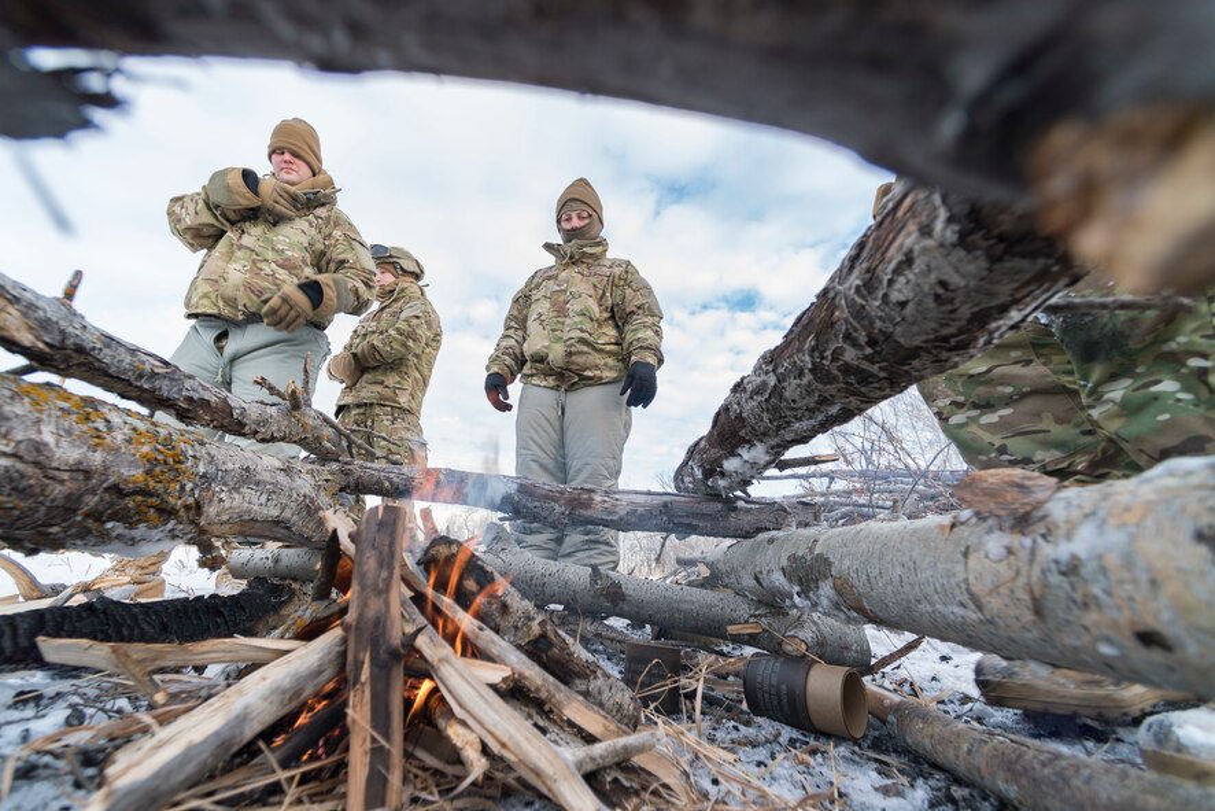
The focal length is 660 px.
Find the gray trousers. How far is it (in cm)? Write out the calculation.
Position in the image: (572, 461)
Edges: (571, 391), (573, 563)
Size in the image = sqrt((573 - 571)^2 + (563 - 391)^2) = 172 px
Actual size: about 73.5 cm
Depth = focal length * actual size / size in the image = 660 * 73.5 / 172 = 282.0 cm
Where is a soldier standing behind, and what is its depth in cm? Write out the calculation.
Position in the image: (576, 369)
Edges: (565, 561), (587, 183)
Size in the image = sqrt((587 - 565)^2 + (561 - 183)^2) = 379 px
Actual size: about 166.4 cm
Depth = focal length * actual size / size in the image = 660 * 166.4 / 379 = 289.8 cm
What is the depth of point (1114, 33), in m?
0.57
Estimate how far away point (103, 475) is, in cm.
115.2
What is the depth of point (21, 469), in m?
1.06
